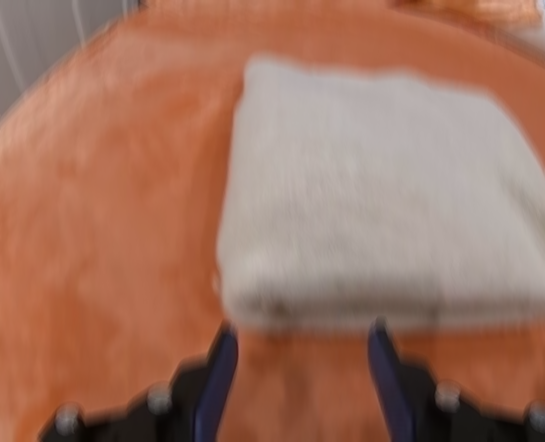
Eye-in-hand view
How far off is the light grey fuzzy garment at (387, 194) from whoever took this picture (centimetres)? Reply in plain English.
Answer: The depth is 16.3 cm.
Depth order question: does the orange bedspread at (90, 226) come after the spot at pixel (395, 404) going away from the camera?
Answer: Yes.
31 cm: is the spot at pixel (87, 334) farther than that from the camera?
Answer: No.
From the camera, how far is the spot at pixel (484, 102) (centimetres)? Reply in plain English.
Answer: 25.5 cm, roughly.
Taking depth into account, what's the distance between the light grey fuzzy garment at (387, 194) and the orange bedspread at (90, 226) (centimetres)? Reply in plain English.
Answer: Around 21.8 cm, point to point.
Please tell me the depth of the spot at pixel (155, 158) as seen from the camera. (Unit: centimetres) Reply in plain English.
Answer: It's about 27.8 cm away.
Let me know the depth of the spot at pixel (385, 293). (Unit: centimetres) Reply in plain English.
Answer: It's 15.1 cm away.
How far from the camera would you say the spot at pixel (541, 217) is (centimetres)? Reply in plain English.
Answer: Roughly 16.8 cm from the viewpoint.
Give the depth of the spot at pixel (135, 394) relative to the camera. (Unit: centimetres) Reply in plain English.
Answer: The spot at pixel (135, 394) sits about 16.1 cm away.
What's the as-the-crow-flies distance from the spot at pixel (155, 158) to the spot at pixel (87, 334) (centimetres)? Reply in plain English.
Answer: 16.0 cm
